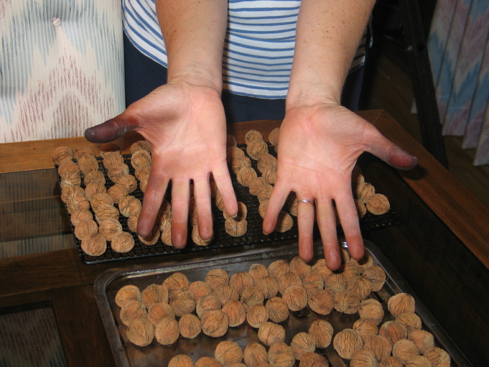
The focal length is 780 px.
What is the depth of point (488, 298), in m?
0.771
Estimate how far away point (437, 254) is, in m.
0.825
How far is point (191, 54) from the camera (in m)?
0.792
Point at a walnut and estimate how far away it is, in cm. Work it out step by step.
Pixel: (347, 343)
Edge pixels: (339, 355), (355, 331)
Size in the image = sqrt((355 - 339)^2 + (355 - 331)^2) = 29 px
True size: about 2.7 cm
Depth = focal length * true size / size in the image = 780 * 2.7 / 29 = 72.6 cm
